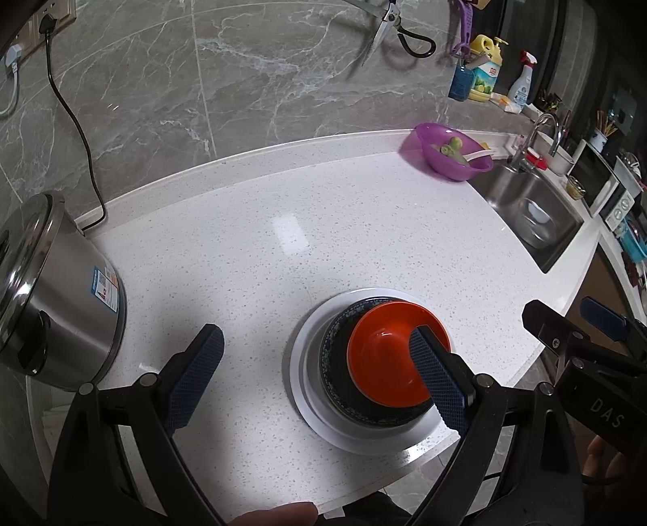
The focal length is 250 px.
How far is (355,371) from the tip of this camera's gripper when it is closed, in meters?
0.13

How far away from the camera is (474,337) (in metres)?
0.33

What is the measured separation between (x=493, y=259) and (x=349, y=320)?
0.37 metres

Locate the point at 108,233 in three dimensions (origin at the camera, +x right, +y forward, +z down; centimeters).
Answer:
(-45.8, 41.0, -5.9)

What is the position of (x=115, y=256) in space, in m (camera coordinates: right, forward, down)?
(-0.399, 0.379, -0.007)

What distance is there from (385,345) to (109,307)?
0.37m

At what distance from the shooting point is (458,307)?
0.36m

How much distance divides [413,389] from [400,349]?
0.05 metres

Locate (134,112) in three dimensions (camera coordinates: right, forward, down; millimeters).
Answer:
(-310, 286, -252)

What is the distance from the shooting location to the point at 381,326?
10.45 inches

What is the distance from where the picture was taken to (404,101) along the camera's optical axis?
19.41 inches

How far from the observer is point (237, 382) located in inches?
11.18

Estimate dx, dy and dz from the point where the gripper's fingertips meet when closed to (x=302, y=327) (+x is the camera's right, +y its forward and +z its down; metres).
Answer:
(-0.018, 0.193, 0.055)

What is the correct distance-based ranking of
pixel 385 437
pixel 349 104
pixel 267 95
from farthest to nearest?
pixel 349 104 → pixel 267 95 → pixel 385 437

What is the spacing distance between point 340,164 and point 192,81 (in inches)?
14.49

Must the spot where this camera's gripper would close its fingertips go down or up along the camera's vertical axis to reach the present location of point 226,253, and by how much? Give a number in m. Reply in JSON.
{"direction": "up", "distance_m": 0.046}

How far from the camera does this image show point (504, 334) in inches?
12.89

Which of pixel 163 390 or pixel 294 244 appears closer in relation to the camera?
pixel 163 390

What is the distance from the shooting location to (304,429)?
25.4cm

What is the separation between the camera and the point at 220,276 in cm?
37.1

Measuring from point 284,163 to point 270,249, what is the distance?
21.6 cm

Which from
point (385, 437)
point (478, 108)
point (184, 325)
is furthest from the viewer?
point (478, 108)

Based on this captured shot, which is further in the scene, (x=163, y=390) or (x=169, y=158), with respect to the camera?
(x=169, y=158)

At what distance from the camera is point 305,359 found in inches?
11.33

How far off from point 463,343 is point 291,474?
1.004ft

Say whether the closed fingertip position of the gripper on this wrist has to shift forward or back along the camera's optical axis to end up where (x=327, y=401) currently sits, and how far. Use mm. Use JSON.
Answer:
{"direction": "forward", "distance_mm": 112}

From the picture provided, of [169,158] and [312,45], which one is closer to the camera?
[312,45]
